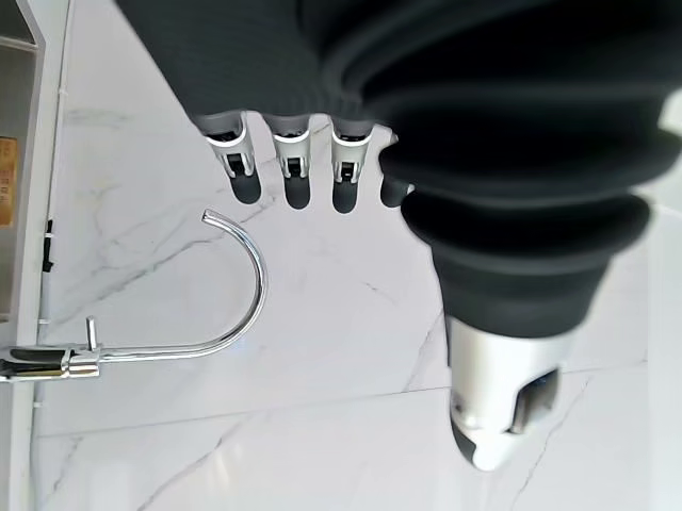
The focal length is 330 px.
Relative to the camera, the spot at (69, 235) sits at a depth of 51.7 cm.
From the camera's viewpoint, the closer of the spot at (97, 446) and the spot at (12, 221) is the spot at (12, 221).
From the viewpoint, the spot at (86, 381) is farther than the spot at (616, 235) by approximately 46.2 cm.
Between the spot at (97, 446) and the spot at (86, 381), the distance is 10.5 cm.
